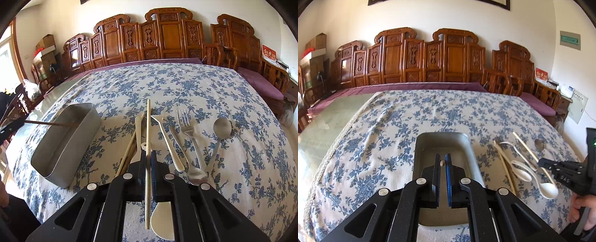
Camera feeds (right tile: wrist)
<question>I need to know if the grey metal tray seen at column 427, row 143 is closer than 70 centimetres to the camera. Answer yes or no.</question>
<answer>Yes.</answer>
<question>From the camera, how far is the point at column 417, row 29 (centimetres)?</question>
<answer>Roughly 107.2 centimetres.</answer>
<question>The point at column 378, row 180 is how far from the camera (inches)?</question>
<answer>Roughly 8.4 inches.</answer>
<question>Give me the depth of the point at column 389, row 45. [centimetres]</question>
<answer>Roughly 107.8 centimetres.</answer>
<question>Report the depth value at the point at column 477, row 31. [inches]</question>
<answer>Roughly 44.4 inches.</answer>
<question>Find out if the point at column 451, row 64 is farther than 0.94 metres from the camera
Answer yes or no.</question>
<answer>Yes.</answer>
